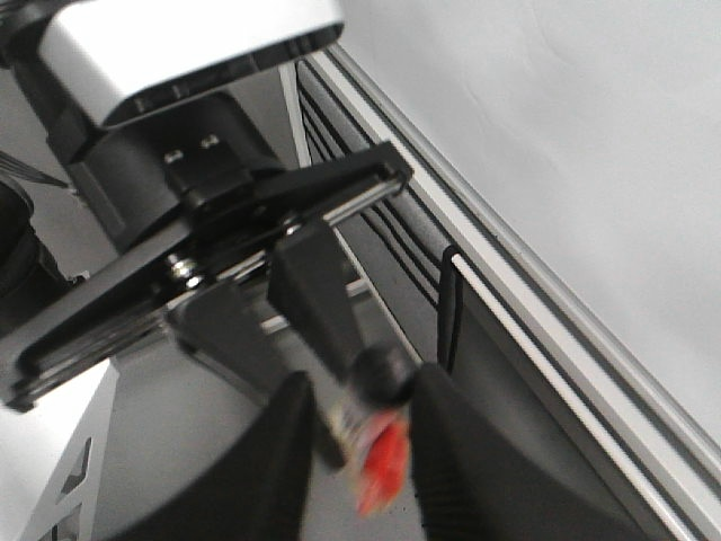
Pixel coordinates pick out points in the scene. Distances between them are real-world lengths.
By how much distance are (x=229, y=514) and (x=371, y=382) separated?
3.45 inches

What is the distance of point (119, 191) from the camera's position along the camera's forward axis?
0.553ft

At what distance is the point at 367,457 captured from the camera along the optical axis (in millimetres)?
161

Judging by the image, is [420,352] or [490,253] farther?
[420,352]

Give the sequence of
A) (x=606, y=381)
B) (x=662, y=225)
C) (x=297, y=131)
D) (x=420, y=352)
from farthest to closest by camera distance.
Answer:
1. (x=297, y=131)
2. (x=420, y=352)
3. (x=606, y=381)
4. (x=662, y=225)

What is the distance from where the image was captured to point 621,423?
1.203ft

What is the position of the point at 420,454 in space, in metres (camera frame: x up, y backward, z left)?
(-0.037, -0.105, -0.011)

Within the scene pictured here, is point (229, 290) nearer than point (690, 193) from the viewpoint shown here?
Yes

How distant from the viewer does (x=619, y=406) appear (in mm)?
367

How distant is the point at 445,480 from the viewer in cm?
8.4

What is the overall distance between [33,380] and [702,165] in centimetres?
26.0

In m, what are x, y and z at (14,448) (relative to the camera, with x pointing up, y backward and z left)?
(-0.151, -0.444, 0.281)

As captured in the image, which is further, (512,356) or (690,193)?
(512,356)

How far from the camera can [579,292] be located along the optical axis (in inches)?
13.89

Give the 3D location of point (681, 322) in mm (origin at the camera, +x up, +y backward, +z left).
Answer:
(-33, -283, -161)

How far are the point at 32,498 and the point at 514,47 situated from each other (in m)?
0.472

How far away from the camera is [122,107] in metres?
0.130

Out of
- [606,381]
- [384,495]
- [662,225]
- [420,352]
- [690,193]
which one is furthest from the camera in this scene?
[420,352]

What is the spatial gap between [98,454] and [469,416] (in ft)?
1.602

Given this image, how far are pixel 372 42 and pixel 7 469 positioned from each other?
46.4 cm

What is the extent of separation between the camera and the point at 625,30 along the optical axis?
0.796ft

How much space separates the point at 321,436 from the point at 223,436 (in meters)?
1.167

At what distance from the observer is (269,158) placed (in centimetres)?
17.7
